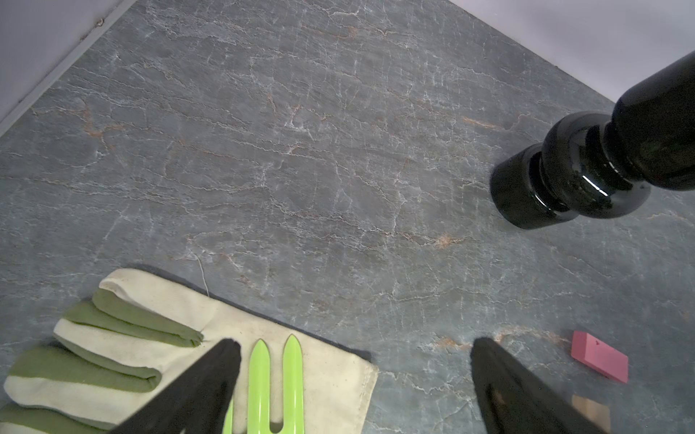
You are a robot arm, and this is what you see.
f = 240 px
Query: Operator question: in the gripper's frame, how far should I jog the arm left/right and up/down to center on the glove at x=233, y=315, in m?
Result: The sideways and vertical offset from the gripper's axis to the glove at x=233, y=315 is 0.100 m left and 0.079 m down.
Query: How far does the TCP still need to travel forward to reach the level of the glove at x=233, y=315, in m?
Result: Measured along the approach axis, the fingertips are short of the glove at x=233, y=315 by 0.087 m.
